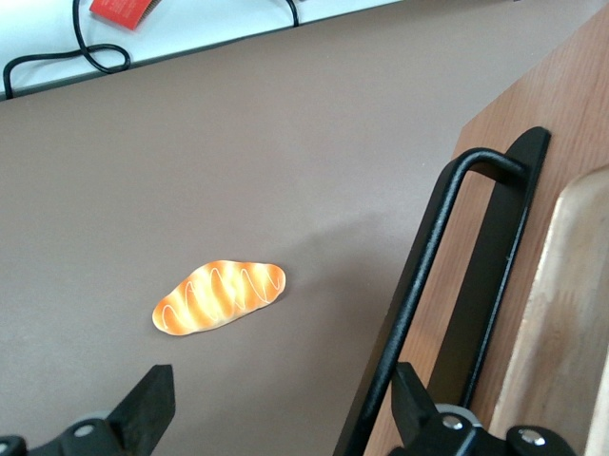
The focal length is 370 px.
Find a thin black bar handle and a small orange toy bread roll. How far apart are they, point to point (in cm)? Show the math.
Thin black bar handle: at (419, 275), depth ~ 14.3 cm
Small orange toy bread roll: at (219, 297), depth ~ 35.4 cm
Gap in the image plane ~ 13.6 cm
Depth gap = 35.4 - 14.3 = 21.1 cm
Straight-line distance = sqrt(gap in the image plane**2 + depth gap**2) = sqrt(13.6**2 + 21.1**2) = 25.1 cm
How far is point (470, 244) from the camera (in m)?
0.187
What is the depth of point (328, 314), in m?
0.395
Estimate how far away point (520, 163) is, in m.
0.169
